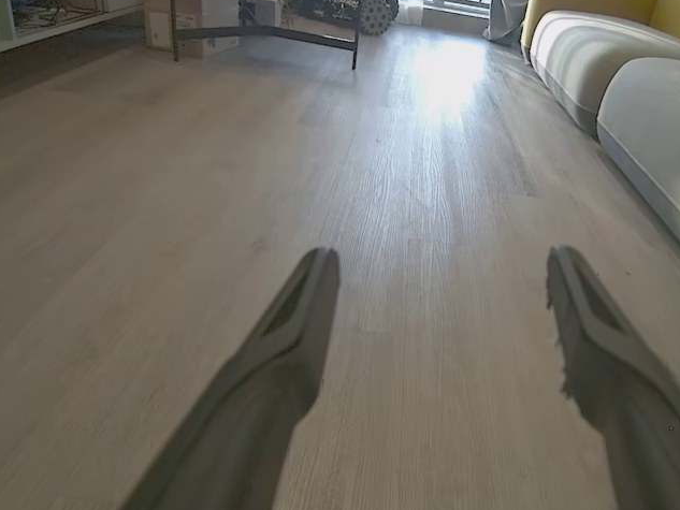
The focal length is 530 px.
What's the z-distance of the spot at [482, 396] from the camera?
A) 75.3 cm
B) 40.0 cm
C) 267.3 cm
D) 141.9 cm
A
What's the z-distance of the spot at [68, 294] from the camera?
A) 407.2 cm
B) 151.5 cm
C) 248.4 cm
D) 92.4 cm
D
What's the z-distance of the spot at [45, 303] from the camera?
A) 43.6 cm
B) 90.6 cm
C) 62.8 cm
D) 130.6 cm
B
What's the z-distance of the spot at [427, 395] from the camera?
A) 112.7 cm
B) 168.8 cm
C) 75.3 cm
C
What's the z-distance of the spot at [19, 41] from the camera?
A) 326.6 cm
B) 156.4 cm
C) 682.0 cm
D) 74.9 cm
B
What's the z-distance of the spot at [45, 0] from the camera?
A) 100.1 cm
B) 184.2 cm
B
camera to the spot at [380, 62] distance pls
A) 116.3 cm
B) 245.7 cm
B
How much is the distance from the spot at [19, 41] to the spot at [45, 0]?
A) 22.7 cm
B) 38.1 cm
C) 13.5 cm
B
